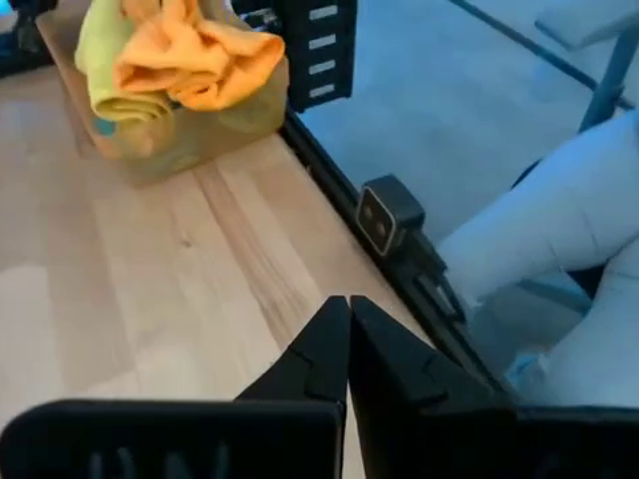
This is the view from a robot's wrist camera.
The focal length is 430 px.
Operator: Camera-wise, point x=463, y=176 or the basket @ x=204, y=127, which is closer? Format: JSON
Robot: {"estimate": "basket @ x=204, y=127"}
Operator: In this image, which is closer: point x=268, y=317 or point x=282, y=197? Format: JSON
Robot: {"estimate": "point x=268, y=317"}
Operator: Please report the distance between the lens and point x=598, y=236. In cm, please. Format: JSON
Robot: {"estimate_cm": 54.9}
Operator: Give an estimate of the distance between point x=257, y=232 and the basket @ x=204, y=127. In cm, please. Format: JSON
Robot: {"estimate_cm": 11.1}
